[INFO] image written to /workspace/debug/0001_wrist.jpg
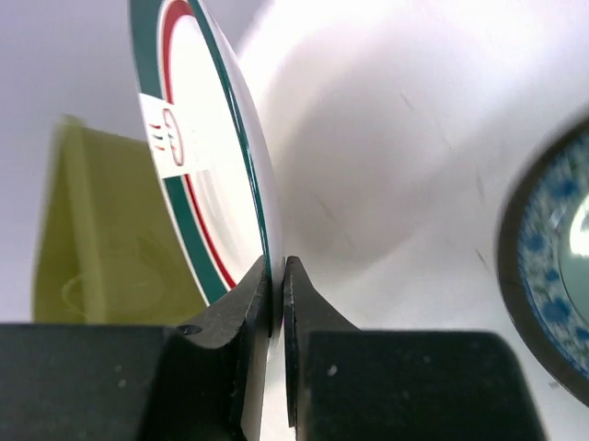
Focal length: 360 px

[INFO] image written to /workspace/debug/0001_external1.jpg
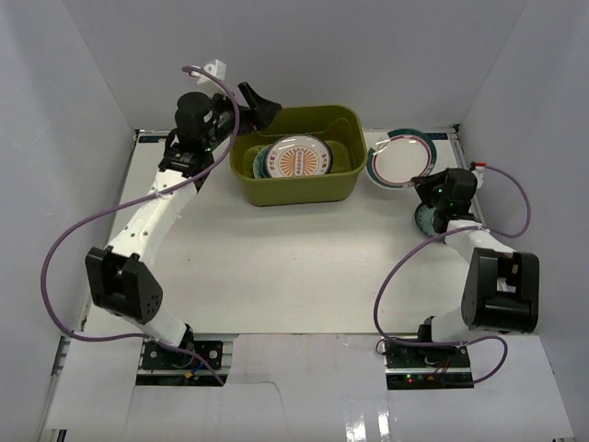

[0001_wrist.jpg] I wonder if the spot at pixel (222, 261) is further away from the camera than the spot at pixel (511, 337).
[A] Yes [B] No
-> A
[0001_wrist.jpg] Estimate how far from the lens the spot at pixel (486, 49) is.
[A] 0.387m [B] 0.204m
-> B
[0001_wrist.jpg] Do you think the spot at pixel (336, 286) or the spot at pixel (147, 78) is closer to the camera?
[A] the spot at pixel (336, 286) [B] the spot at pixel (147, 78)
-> B
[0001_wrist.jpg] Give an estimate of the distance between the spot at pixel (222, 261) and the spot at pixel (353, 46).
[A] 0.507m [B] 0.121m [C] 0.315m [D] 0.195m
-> D
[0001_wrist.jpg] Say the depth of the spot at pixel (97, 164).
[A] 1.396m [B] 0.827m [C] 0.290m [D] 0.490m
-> C
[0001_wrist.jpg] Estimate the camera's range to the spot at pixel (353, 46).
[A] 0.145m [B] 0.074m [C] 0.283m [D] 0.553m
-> C
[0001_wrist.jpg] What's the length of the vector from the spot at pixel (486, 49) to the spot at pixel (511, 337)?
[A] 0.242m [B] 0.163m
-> B
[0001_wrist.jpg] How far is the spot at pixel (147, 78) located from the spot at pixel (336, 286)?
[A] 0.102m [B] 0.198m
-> B
